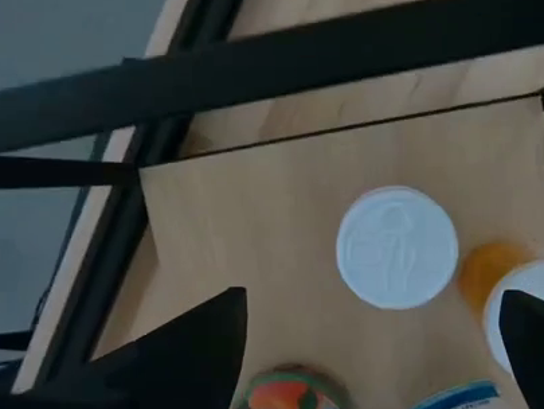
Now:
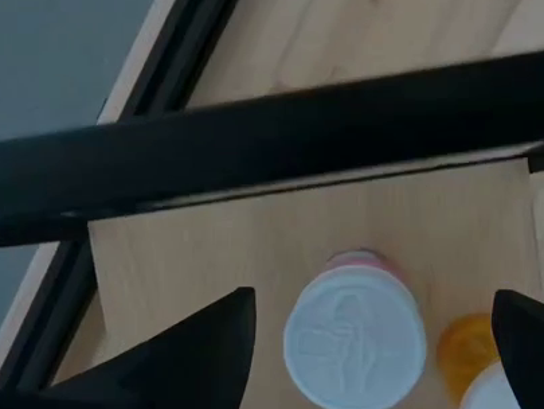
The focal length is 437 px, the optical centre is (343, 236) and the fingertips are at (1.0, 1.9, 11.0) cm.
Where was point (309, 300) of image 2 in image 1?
[359, 213]
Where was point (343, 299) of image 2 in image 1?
[388, 210]
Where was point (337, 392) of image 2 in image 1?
[382, 289]
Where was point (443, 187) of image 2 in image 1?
[464, 127]
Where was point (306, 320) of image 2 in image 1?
[356, 229]
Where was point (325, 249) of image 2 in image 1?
[357, 186]
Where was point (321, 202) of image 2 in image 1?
[352, 144]
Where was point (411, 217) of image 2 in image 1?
[435, 155]
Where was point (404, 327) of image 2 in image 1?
[441, 233]
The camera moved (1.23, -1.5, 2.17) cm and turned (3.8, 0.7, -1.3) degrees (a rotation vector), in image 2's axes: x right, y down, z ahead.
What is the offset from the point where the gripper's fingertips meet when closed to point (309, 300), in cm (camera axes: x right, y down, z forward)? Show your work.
In image 1: (359, 213)
Lens distortion: small
Corrected for the turn = (359, 213) rotated by (-3.8, -0.7, 1.3) degrees = (354, 242)
Shift in y = 242 − 300 = -58 px
Pixels from centre = 242 − 236 = 6 px
Depth = (focal length × move down − pixels from centre × move ahead) / shift = (437 × (-1.5) − 6 × 2.17) / (-58) = (-655.5 − 13.02) / (-58) = -668.52 / (-58) = 11.5 cm
Right of the camera = (x − centre x) × depth / focal length = (309 − 343) × 11.5 / 437 = -0.9 cm
Down from the camera = (y − centre y) × depth / focal length = (300 − 236) × 11.5 / 437 = 1.7 cm
From the fingertips = (right, down, depth) − fingertips = (-0.9, 1.7, 11.5) − (1.0, 1.9, 11.0) = (-1.9, -0.2, 0.5) cm
Between the fingers? maybe
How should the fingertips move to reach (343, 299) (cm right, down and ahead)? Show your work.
In image 1: (388, 210)
Lens distortion: small
Corrected for the turn = (388, 210) rotated by (-3.8, -0.7, 1.3) degrees = (383, 240)
Shift in y = 240 − 299 = -59 px
Pixels from centre = 240 − 236 = 4 px
Depth = (focal length × move down − pixels from centre × move ahead) / shift = (437 × (-1.5) − 4 × 2.17) / (-59) = (-655.5 − 8.68) / (-59) = -664.18 / (-59) = 11.3 cm
Right of the camera = (x − centre x) × depth / focal length = (343 − 343) × 11.3 / 437 = 0.0 cm
Down from the camera = (y − centre y) × depth / focal length = (299 − 236) × 11.3 / 437 = 1.6 cm
From the fingertips = (right, down, depth) − fingertips = (0.0, 1.6, 11.3) − (1.0, 1.9, 11.0) = (-1.0, -0.3, 0.3) cm
Between the fingers? yes
